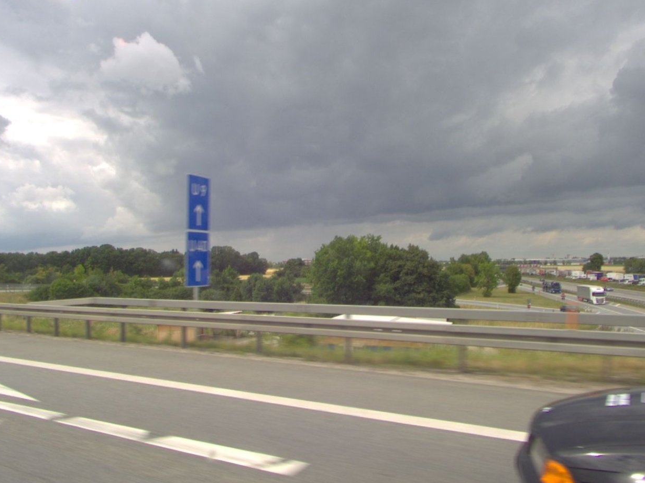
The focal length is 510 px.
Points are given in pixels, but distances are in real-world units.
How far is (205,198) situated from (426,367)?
6467mm

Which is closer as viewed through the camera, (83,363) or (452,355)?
(83,363)

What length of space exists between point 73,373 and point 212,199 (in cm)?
570

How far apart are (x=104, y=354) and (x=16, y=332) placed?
592 centimetres

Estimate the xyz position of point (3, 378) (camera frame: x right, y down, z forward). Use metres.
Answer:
(-4.62, 1.90, 7.07)

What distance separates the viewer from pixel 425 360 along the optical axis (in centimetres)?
923

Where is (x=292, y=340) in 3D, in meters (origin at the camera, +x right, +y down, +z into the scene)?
(-0.77, 2.42, 12.99)

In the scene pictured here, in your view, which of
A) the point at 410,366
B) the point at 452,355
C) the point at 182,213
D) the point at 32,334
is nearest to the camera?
the point at 410,366

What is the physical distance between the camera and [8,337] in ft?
38.9

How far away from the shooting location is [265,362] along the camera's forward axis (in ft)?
28.0

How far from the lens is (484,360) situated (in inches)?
367

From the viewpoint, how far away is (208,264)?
12297 mm

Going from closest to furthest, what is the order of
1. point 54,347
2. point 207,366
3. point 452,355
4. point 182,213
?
1. point 207,366
2. point 452,355
3. point 54,347
4. point 182,213

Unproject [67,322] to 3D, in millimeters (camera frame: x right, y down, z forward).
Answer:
(-7119, 2145, 13851)

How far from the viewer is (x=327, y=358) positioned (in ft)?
31.2

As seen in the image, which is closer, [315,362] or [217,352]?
[315,362]

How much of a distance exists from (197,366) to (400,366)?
11.3 feet

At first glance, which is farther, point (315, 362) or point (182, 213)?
point (182, 213)

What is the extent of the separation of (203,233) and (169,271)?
1.17 meters

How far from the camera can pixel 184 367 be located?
8085 mm

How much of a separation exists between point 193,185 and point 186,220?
89 cm

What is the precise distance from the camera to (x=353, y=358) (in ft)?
30.8

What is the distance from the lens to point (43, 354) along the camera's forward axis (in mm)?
9130
